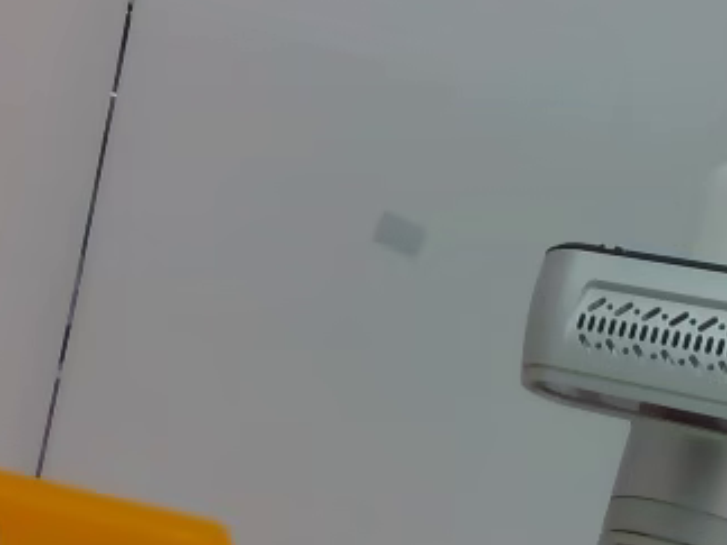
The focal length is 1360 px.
What's the camera depth reading for the spot at (606, 162)? Use mm. Roughly is fine. Answer in JSON.
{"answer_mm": 805}
How far is the spot at (580, 425) from me, looking through this camera? Use mm. Roughly is fine. Answer in JSON.
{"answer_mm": 796}
Camera distance of the spot at (362, 505)? Use mm. Roughly is fine. Answer in JSON.
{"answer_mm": 821}
From the camera, how far is the spot at (12, 3)? Use mm. Roughly is fine. Answer in JSON.
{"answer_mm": 754}
What's the distance to the spot at (541, 111) from the camera position? Use mm. Roughly is fine. Answer in JSON.
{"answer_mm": 814}
Let me know the depth of the spot at (651, 1). Use mm. Roughly is fine. Answer in JSON.
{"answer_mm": 805}
So how far away from us is the spot at (346, 113) in this picture? Use mm. Roughly is fine. Answer in JSON.
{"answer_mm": 840}
